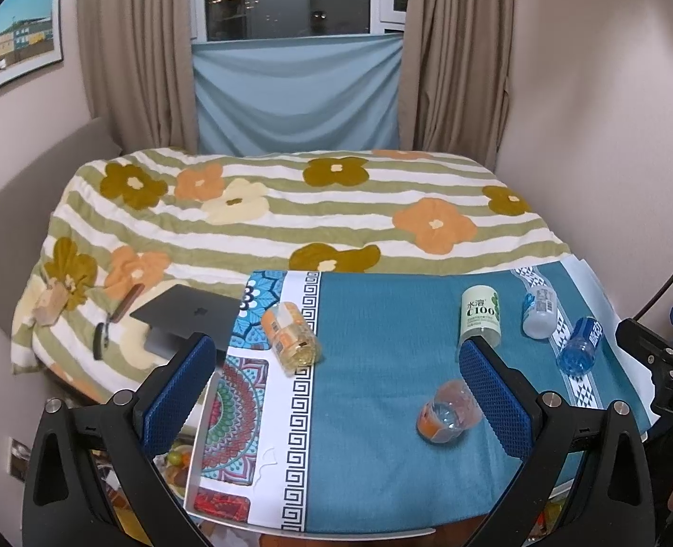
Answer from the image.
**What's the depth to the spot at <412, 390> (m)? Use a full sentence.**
The spot at <412, 390> lies at roughly 0.36 m from the camera.

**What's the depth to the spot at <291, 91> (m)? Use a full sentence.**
The spot at <291, 91> lies at roughly 1.28 m from the camera.

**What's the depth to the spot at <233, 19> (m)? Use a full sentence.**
The spot at <233, 19> lies at roughly 0.98 m from the camera.

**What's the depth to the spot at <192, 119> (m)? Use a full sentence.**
The spot at <192, 119> lies at roughly 1.24 m from the camera.

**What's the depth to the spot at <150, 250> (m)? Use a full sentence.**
The spot at <150, 250> lies at roughly 0.83 m from the camera.

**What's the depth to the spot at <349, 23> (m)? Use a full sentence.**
The spot at <349, 23> lies at roughly 1.07 m from the camera.

